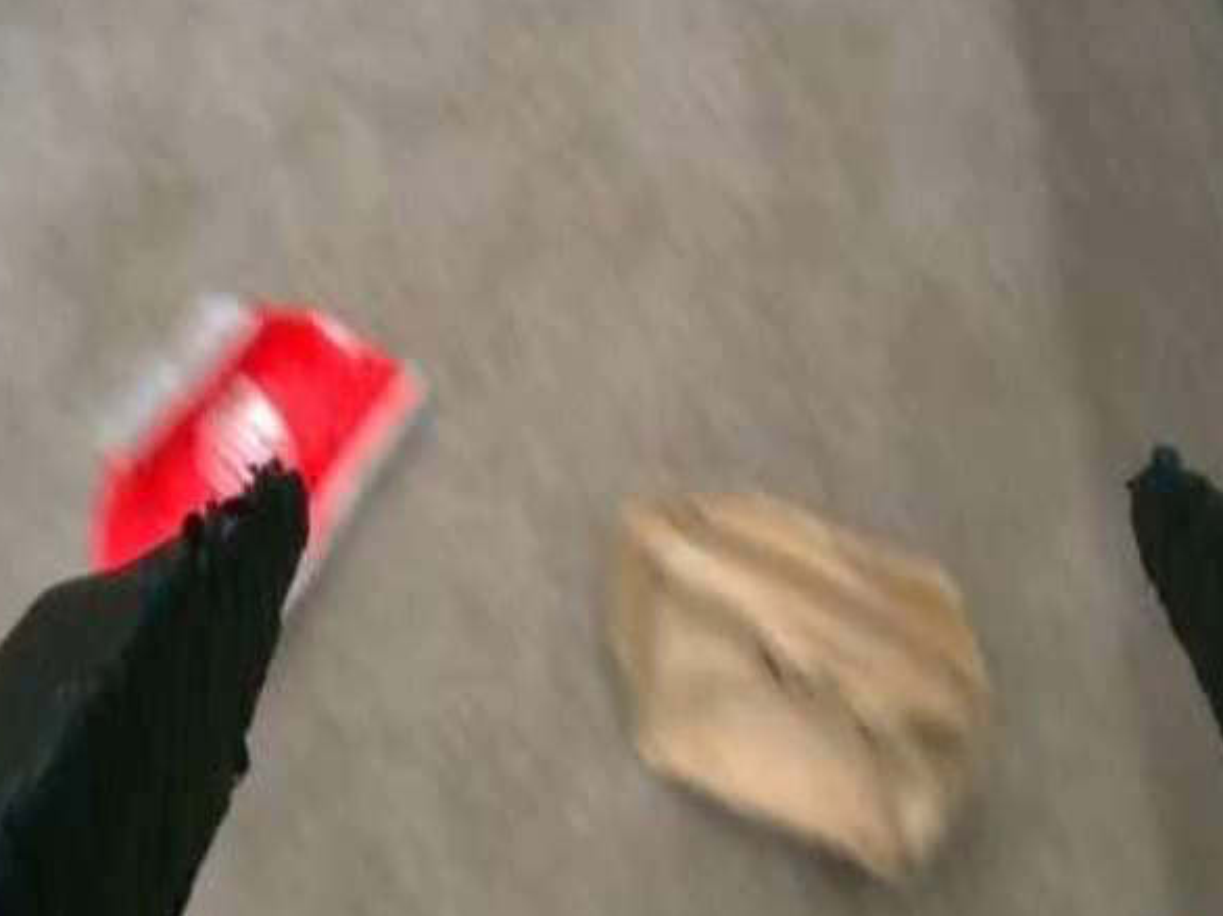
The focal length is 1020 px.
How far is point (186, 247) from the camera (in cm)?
58.5
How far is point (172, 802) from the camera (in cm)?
9.1
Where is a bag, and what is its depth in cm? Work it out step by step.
Position in the image: (798, 677)
Edges: (606, 596), (974, 748)
Size in pixels = sqrt((974 - 606)^2 + (748 - 596)^2) = 398 px
Real size ≈ 15.9 cm
Distance = focal length * real size / size in pixels = 1020 * 15.9 / 398 = 40.7 cm
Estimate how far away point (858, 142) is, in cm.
58.3
